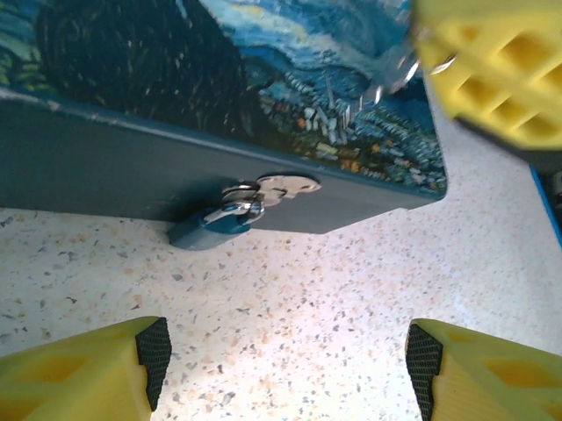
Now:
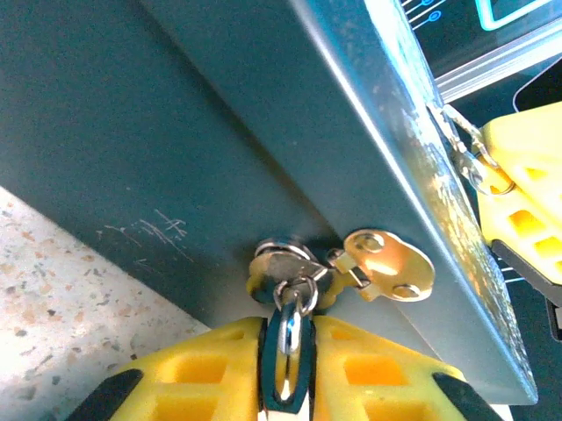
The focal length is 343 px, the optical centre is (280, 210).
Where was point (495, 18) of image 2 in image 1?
out of view
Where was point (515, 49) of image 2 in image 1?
out of view
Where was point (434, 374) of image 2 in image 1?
on the gripper
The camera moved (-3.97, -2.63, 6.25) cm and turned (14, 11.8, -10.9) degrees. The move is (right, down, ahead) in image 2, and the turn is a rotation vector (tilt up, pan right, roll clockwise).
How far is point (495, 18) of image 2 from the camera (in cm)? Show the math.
Same point in image 1: out of view, so can't triangulate
Depth ≈ 53.8 cm
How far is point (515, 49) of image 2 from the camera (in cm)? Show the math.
Same point in image 1: out of view, so can't triangulate
Depth ≈ 58.6 cm
